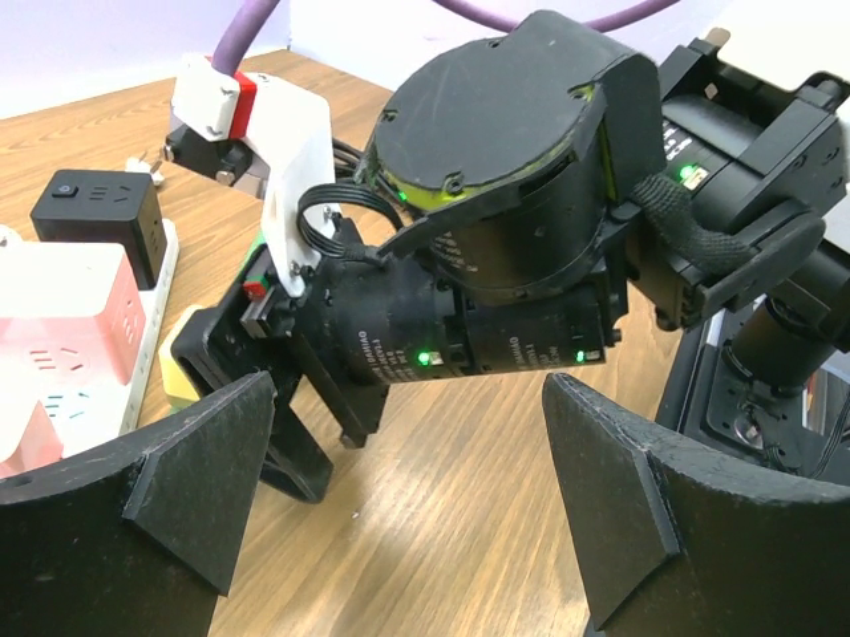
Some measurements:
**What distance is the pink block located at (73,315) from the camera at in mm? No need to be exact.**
Around 260 mm.

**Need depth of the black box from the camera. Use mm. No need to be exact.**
Around 320 mm.

